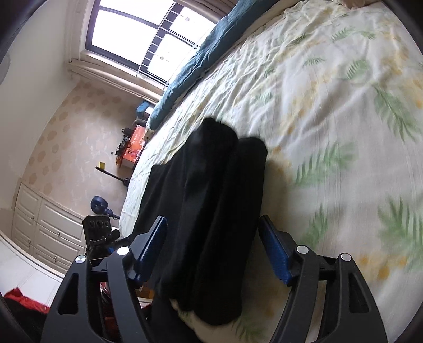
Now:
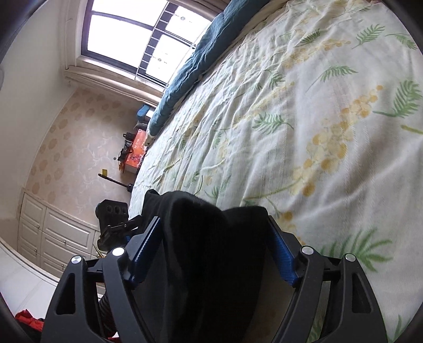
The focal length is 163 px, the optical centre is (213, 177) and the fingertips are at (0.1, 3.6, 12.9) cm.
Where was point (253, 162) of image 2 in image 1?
[250, 124]
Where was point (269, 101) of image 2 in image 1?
[263, 85]
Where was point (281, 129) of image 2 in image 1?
[271, 100]
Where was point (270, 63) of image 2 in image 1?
[265, 60]
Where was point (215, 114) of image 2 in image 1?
[218, 100]
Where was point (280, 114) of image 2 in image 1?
[271, 92]
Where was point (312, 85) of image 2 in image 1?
[295, 71]
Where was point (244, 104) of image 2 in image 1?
[243, 90]
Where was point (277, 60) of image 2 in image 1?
[271, 57]
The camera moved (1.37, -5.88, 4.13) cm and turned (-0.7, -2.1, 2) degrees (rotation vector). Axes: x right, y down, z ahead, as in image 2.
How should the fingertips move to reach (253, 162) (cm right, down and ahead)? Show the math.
Same point in image 1: (250, 124)
Lens distortion: too large to triangulate
Estimated depth ≈ 15.8 cm
Right of the camera = (x - centre x) · depth / focal length = (253 - 213) · 15.8 / 163 = 3.9 cm
Down from the camera = (y - centre y) · depth / focal length = (162 - 177) · 15.8 / 163 = -1.5 cm
Offset = (right, down, depth) - fingertips = (3.9, -1.5, 15.8) - (0.1, 3.6, 12.9) = (3.8, -5.1, 2.9) cm
Between the fingers? no
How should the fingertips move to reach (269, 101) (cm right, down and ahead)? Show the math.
Same point in image 1: (263, 85)
Lens distortion: too large to triangulate
Estimated depth ≈ 17.5 cm
Right of the camera ≈ 6.8 cm
Down from the camera ≈ -9.3 cm
Offset = (right, down, depth) - fingertips = (6.8, -9.3, 17.5) - (0.1, 3.6, 12.9) = (6.7, -12.9, 4.6) cm
Between the fingers? no
